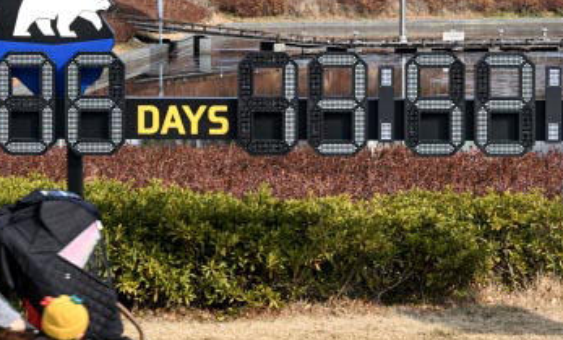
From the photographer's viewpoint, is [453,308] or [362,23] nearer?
[453,308]

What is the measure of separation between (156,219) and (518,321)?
2630 millimetres

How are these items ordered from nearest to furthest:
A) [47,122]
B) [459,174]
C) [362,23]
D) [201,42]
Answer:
1. [47,122]
2. [459,174]
3. [201,42]
4. [362,23]

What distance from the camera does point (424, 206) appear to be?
12.0m

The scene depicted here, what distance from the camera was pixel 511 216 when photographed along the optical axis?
39.2 ft

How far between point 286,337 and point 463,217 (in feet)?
6.00

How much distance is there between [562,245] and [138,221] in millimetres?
3147

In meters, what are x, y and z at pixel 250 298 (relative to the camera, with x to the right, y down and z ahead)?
(-0.22, 0.91, 11.40)

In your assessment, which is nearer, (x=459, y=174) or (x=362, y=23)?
(x=459, y=174)

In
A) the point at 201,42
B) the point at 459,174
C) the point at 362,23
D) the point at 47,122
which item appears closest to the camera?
the point at 47,122

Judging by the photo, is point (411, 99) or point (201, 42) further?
point (201, 42)

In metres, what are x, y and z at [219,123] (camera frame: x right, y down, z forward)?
(-0.41, -0.31, 10.75)

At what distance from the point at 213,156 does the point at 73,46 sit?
207 inches

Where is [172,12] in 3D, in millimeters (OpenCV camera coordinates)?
(-4535, -6603, 67201)

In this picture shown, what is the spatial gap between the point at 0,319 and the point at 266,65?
183 inches

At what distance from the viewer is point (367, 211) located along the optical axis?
39.0 feet

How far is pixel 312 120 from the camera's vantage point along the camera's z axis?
35.4 ft

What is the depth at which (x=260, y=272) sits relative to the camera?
11.5 meters

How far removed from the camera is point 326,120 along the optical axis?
1081 centimetres

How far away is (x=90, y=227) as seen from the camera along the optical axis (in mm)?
7039

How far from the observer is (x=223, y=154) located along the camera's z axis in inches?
636

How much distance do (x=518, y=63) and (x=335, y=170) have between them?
452cm

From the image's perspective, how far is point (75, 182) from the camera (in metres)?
10.6
